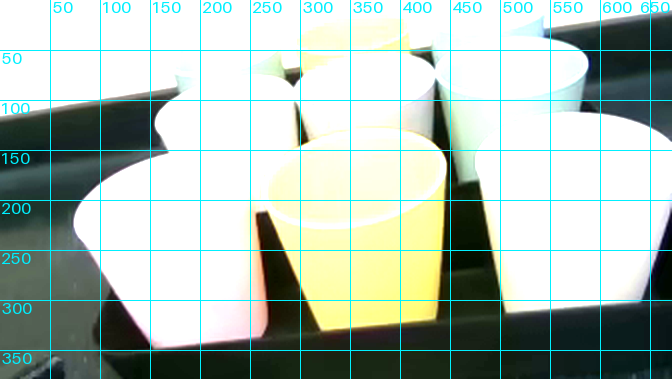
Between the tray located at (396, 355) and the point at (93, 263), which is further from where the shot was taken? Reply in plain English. The more distant is the point at (93, 263).
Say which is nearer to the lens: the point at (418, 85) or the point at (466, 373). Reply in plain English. Going with the point at (466, 373).
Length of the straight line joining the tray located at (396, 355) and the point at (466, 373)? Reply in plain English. I'd say 33mm.
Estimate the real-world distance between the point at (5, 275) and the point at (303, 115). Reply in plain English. 221mm or so.
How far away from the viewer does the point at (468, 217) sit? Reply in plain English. Somewhere near 330mm.
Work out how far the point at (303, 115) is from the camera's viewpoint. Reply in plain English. 377mm, roughly.
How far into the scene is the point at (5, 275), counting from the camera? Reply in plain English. About 416mm.
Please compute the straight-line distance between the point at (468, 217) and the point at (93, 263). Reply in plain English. It comes to 237mm.
